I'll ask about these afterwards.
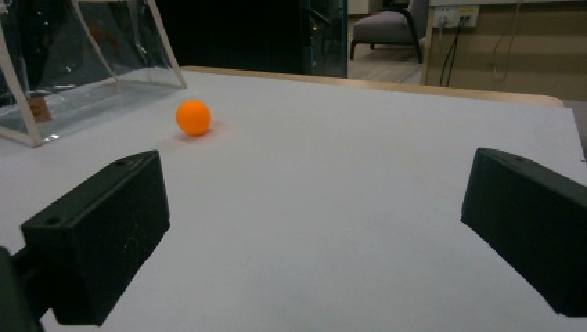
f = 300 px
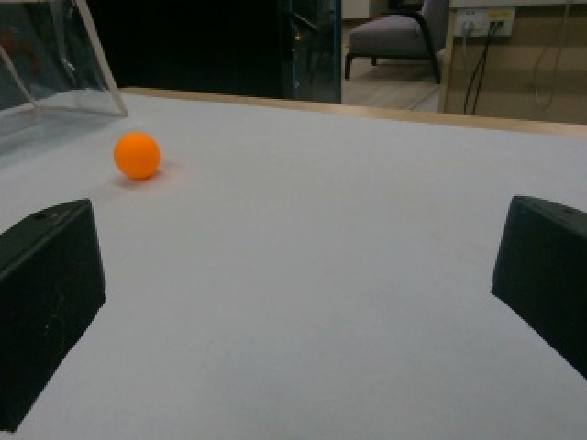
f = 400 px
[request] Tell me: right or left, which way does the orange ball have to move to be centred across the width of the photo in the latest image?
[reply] Right.
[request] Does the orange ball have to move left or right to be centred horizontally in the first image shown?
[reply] Right.
